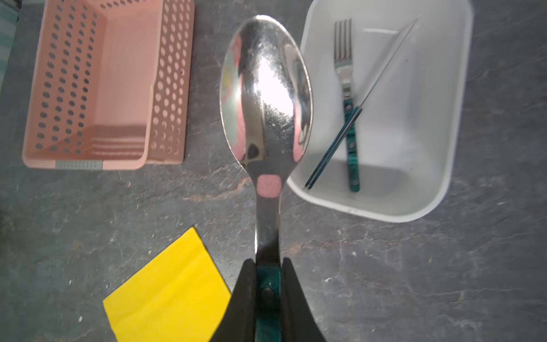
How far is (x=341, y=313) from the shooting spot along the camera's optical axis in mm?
245

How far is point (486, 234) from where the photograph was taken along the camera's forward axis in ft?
0.732

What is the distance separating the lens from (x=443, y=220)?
233 mm

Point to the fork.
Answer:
(346, 89)

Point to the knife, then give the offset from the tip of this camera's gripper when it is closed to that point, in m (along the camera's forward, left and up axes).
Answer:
(349, 123), offset (0.152, -0.105, 0.099)

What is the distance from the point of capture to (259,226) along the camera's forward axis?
0.083 meters

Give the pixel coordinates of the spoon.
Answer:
(266, 94)

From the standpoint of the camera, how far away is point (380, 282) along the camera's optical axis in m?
0.240

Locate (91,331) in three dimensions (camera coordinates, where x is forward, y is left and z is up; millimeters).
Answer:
(314, 291, -258)

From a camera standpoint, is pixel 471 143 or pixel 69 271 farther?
pixel 69 271

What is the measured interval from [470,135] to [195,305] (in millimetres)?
423

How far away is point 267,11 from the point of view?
0.306 metres

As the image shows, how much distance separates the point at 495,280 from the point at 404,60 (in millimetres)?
264

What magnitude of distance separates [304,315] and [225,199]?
9.54 inches

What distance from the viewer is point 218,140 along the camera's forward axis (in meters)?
0.303

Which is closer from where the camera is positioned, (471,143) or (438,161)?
(438,161)

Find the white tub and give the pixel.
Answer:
(438,177)

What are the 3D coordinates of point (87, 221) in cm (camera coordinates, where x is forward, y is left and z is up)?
(34.0, 32.2, -9.7)

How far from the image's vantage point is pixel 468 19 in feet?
0.625

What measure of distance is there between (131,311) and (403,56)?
524 millimetres
